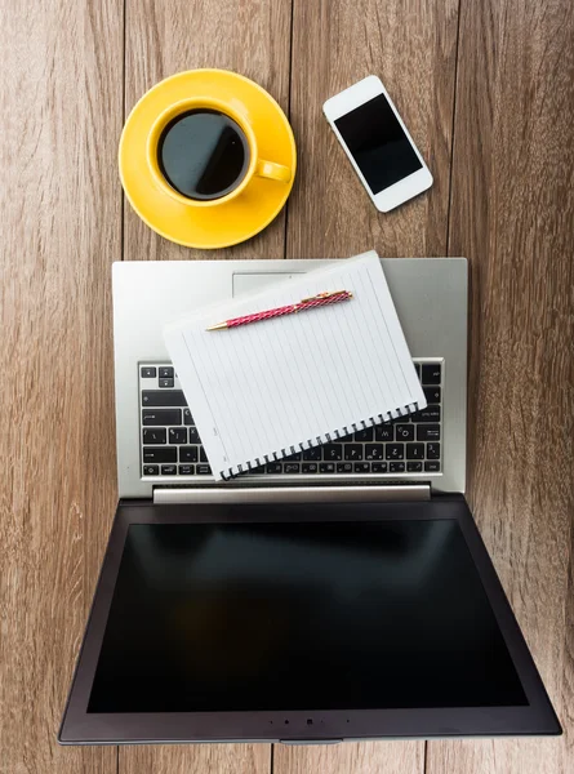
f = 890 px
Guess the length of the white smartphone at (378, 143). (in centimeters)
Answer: 11.8 centimeters
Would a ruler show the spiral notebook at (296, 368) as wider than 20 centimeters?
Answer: no
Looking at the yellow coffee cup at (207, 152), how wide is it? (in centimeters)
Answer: 9.8 centimeters
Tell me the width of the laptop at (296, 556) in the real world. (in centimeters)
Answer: 35.3 centimeters
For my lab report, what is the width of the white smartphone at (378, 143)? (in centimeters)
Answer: 6.0 centimeters
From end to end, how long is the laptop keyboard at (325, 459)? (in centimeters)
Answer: 28.1 centimeters
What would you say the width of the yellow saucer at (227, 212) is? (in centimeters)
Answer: 16.3 centimeters
